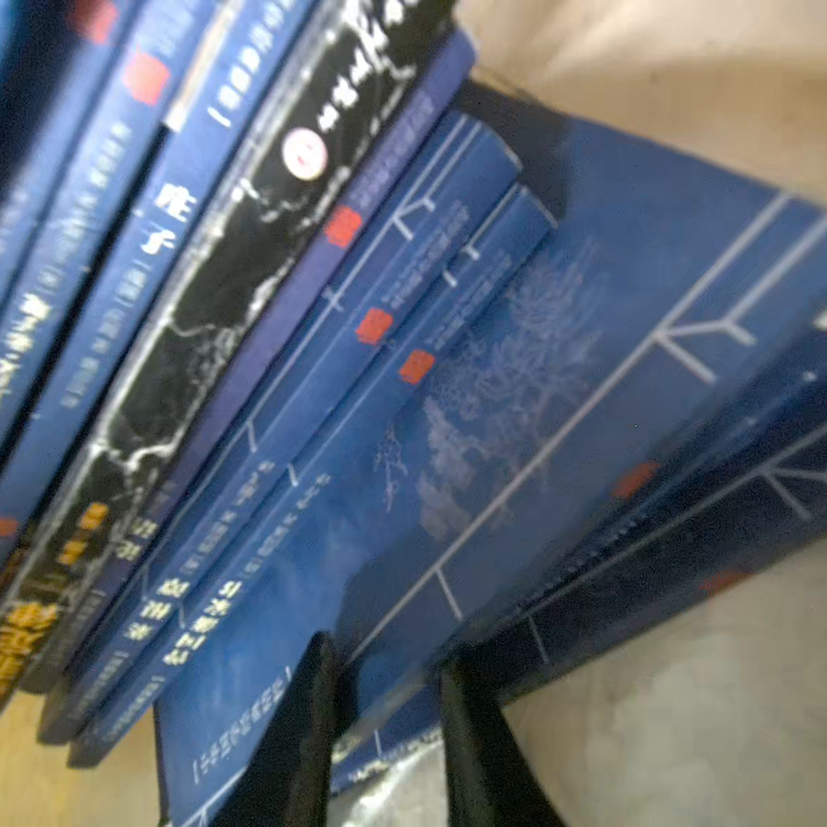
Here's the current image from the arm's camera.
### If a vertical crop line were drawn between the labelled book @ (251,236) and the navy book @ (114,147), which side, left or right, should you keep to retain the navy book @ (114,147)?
Left.

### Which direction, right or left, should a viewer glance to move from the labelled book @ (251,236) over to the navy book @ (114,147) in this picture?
Left.

